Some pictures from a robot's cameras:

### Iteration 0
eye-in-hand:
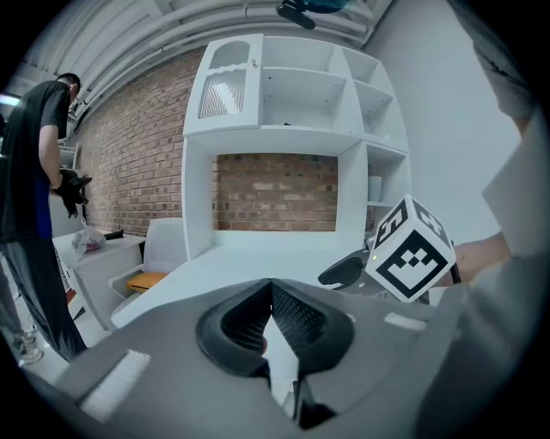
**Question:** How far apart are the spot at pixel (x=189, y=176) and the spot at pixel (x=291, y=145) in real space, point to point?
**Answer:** Roughly 47.7 cm.

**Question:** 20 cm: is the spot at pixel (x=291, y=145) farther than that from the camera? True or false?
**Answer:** true

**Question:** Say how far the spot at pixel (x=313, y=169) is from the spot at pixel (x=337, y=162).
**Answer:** I'd say 17.2 cm.


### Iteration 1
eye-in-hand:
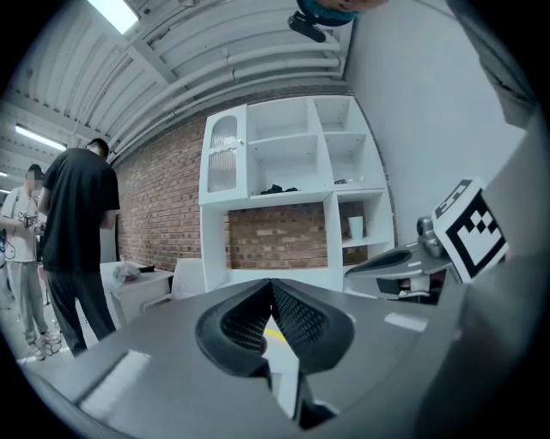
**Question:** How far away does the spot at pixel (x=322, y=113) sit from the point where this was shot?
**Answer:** About 76.2 cm.

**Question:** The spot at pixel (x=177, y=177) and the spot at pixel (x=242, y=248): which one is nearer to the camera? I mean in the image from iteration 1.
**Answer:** The spot at pixel (x=242, y=248).

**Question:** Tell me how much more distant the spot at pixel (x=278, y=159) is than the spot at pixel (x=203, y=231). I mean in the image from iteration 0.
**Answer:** The spot at pixel (x=278, y=159) is farther by 12.7 cm.

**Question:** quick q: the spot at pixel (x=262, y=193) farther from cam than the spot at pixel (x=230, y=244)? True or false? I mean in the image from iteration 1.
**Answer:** false

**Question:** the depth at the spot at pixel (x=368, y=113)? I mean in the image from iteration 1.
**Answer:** Approximately 86.7 cm.

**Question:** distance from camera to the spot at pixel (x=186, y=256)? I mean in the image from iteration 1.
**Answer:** Approximately 103.2 cm.

